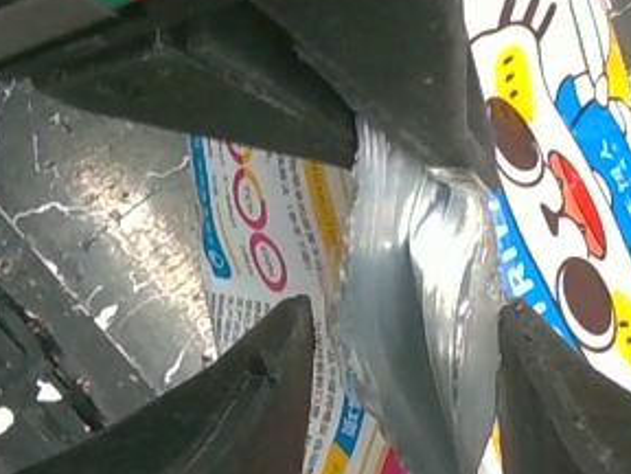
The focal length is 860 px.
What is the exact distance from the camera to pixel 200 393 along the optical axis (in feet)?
0.33

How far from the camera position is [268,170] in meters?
0.21

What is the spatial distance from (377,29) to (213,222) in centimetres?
13.6

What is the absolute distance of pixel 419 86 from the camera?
11.7 centimetres

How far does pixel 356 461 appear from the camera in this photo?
7.81 inches

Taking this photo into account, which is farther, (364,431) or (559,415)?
(364,431)

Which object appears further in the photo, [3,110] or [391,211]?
[3,110]

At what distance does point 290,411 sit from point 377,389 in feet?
0.15

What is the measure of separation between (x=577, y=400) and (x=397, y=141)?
0.06 meters

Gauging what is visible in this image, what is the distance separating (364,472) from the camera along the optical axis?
0.20m

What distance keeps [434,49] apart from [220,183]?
0.406 feet

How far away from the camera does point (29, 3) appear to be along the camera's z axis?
0.314 feet

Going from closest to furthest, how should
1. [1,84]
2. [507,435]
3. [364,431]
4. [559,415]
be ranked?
1. [559,415]
2. [507,435]
3. [364,431]
4. [1,84]

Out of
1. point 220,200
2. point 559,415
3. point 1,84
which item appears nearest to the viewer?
point 559,415

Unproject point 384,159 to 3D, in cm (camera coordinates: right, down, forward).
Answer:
(1.2, -1.3, 14.3)

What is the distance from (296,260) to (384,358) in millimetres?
54

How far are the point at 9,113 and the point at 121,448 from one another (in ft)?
1.16

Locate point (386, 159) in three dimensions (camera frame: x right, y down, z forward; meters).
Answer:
(0.012, -0.013, 0.144)

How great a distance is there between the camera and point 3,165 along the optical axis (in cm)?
41.4

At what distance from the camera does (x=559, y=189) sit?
0.20 metres

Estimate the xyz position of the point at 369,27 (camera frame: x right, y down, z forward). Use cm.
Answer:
(0.7, -2.5, 10.2)

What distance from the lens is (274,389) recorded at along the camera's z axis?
0.11 m
